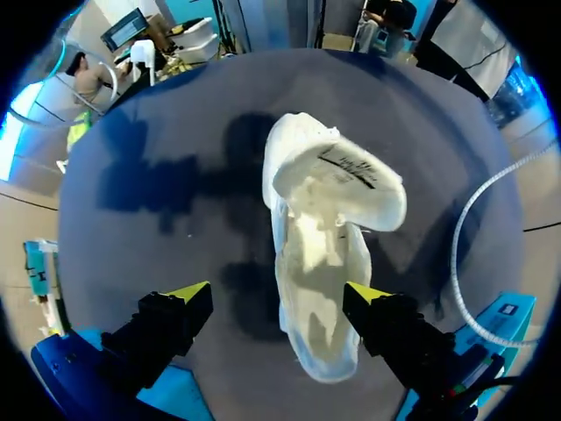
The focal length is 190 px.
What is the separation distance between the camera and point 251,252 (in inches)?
9.25

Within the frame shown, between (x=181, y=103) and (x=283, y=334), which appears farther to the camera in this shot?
(x=181, y=103)

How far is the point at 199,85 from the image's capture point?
291 millimetres

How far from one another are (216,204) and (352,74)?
0.356 meters

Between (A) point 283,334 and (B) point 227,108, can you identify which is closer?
(A) point 283,334

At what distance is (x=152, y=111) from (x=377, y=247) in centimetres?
50.4

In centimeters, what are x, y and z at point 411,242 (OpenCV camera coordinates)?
(19.3, 4.0, 21.8)

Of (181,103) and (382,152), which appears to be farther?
(181,103)

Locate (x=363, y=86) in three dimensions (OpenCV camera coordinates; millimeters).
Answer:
(162, -246, 265)

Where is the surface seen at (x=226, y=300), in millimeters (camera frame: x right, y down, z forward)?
(-71, 117, 228)

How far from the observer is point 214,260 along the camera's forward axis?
23.7cm

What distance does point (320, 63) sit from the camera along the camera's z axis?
0.280 metres

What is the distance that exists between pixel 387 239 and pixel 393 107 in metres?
0.245

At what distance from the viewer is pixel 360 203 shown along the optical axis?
102mm

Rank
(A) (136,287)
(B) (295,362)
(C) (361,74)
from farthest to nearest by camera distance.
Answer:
1. (C) (361,74)
2. (A) (136,287)
3. (B) (295,362)

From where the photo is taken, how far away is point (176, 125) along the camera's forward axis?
0.278 metres

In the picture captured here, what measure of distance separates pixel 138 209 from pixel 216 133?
0.633 feet

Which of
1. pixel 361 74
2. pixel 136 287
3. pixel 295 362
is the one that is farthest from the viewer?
pixel 361 74

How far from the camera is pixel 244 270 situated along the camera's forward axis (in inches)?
9.14

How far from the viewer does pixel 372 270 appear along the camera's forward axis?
0.218 metres

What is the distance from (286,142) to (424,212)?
233mm

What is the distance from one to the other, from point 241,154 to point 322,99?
0.546 ft

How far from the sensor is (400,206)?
0.077 m
